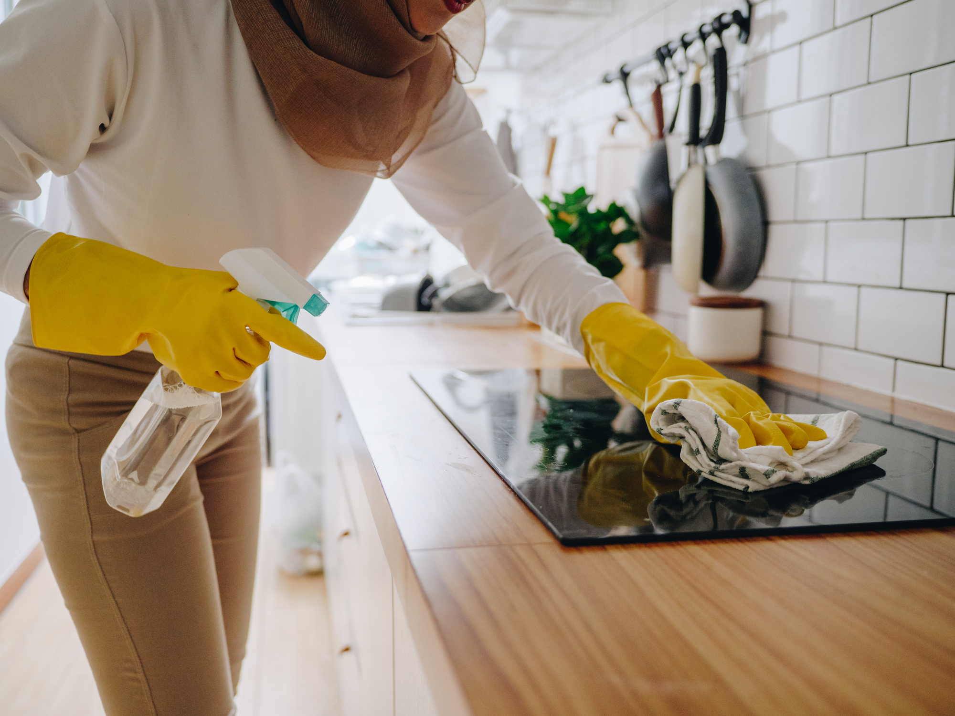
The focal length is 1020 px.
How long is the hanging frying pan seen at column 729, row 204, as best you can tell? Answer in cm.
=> 40.0 cm.
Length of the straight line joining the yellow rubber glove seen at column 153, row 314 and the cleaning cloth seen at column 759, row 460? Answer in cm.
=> 53.9 cm.
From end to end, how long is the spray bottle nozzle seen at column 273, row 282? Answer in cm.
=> 9.5 cm.
